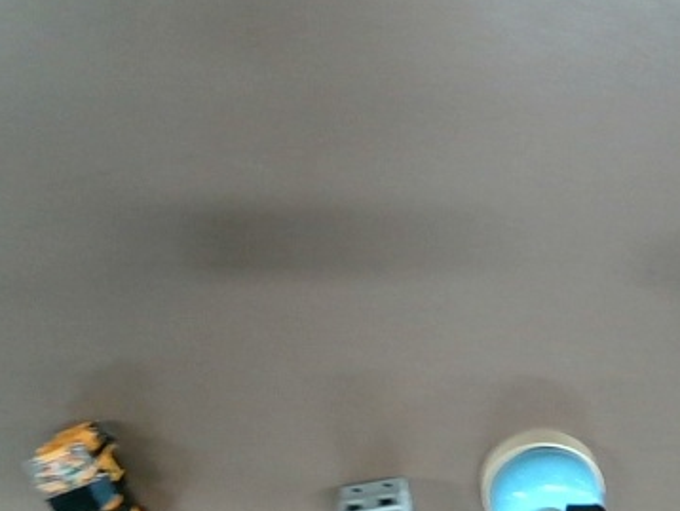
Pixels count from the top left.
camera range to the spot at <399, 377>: 15 in
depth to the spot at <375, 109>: 13 in
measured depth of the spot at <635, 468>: 15 in
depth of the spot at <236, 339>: 15 in
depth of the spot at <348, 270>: 15 in
